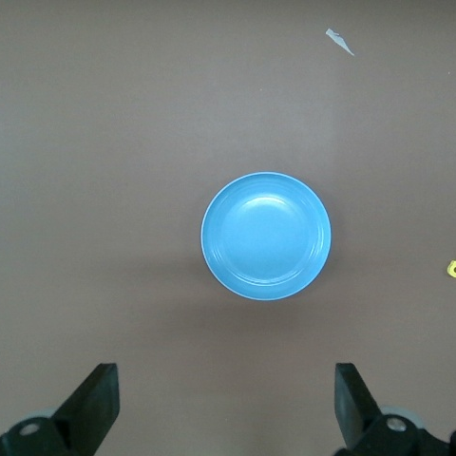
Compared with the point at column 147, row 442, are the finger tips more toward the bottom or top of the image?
top
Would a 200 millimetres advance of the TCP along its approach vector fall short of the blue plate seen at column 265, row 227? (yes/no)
yes
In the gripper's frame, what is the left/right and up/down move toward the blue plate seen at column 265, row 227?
32 millimetres right / 33 millimetres up
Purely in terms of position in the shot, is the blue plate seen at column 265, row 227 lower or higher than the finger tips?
higher
